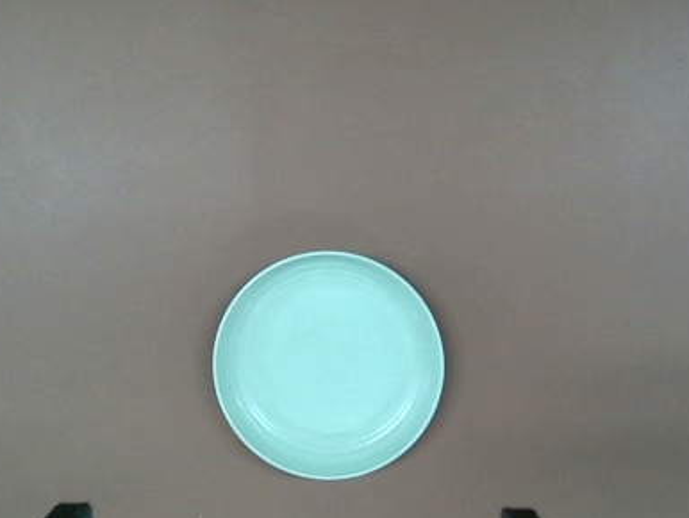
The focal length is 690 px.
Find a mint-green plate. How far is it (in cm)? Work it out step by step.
Pixel: (327, 349)
Opposite edges: (213, 366), (443, 366)
Size in the image = 443 − 213 = 230 px
Real size ≈ 19.9 cm
Distance from the camera = focal length × real size ÷ size in the image = 690 × 19.9 ÷ 230 = 59.7 cm
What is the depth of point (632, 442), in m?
0.61
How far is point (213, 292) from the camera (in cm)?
61.6
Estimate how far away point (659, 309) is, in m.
0.60
